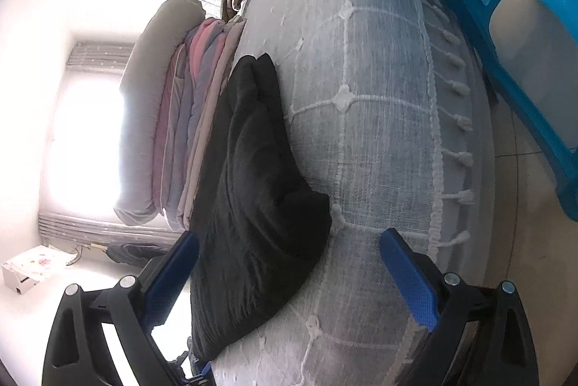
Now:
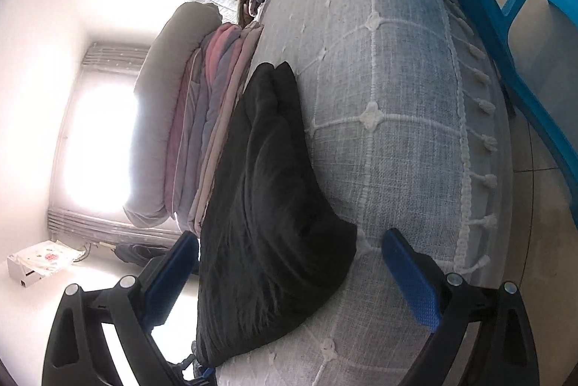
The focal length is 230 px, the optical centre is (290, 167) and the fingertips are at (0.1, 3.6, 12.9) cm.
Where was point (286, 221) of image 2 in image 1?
[263, 191]
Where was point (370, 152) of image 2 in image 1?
[343, 131]
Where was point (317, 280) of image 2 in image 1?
[295, 251]
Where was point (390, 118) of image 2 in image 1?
[360, 98]
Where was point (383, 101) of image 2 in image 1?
[354, 83]
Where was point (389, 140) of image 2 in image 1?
[360, 119]
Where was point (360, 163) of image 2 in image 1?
[334, 142]
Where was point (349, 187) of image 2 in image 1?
[325, 166]
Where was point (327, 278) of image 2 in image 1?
[304, 249]
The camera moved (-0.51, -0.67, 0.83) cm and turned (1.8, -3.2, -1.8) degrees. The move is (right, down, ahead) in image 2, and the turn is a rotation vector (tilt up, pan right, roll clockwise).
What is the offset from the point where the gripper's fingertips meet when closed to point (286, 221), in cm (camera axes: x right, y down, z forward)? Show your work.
Same point in image 1: (263, 191)
Lens distortion: too large to triangulate
Estimated depth ≈ 12.9 cm
Right of the camera = (x - centre x) * depth / focal length = (286 - 290) * 12.9 / 230 = -0.2 cm
Down from the camera = (y - centre y) * depth / focal length = (221 - 167) * 12.9 / 230 = 3.0 cm
From the fingertips = (right, down, depth) - fingertips = (-0.2, 3.0, 12.9) - (0.1, 3.6, 12.9) = (-0.3, -0.6, 0.0) cm
Between the fingers? yes
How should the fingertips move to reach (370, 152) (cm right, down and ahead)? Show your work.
Same point in image 1: (343, 131)
Lens distortion: too large to triangulate
Estimated depth ≈ 12.6 cm
Right of the camera ≈ 4.6 cm
Down from the camera ≈ -0.9 cm
From the fingertips = (right, down, depth) - fingertips = (4.6, -0.9, 12.6) - (0.1, 3.6, 12.9) = (4.5, -4.5, -0.3) cm
Between the fingers? no
